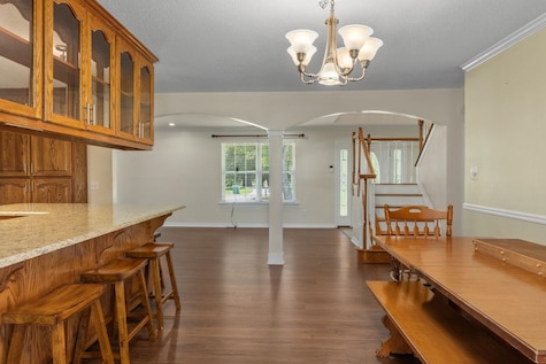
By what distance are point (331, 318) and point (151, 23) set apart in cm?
263

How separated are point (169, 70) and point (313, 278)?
107 inches

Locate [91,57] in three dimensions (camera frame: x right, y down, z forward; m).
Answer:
(-1.16, -0.79, 2.22)

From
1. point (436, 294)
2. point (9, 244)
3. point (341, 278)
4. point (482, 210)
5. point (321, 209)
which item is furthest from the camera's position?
point (321, 209)

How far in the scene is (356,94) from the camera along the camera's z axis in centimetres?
441

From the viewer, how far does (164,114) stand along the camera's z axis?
14.9 feet

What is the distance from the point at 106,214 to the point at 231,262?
218cm

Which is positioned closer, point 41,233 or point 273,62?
point 41,233

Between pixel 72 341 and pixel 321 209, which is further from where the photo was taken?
pixel 321 209

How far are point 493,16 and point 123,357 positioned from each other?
3219 millimetres

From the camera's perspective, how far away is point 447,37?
108 inches

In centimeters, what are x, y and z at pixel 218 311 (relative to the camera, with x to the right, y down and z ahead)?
(-46, 110, 305)

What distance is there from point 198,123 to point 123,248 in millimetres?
4494

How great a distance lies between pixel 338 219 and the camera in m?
7.47

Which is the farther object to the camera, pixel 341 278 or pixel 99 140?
pixel 341 278

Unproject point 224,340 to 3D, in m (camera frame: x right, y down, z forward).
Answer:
(-0.34, 1.12, 2.54)

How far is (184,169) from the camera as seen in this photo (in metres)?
7.61

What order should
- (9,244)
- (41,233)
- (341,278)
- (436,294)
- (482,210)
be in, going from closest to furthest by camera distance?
(9,244) < (41,233) < (436,294) < (482,210) < (341,278)

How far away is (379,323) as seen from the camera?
281 cm

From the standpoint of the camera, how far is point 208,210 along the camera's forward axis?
25.0 ft

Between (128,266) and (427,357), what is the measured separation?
1818 mm

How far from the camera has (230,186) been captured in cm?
771

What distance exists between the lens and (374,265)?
4554 millimetres
